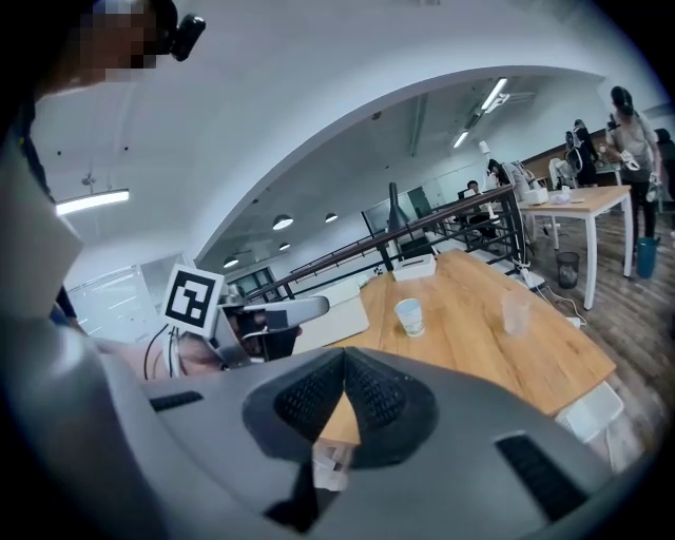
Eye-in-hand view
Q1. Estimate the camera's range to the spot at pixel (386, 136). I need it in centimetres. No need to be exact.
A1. 357

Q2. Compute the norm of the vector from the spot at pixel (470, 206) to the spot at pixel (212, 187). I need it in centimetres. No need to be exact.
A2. 330

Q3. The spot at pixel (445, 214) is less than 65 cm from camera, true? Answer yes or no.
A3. no

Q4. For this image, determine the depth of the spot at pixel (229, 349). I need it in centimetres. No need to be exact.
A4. 13

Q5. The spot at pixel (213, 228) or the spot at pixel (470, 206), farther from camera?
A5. spot at pixel (213, 228)

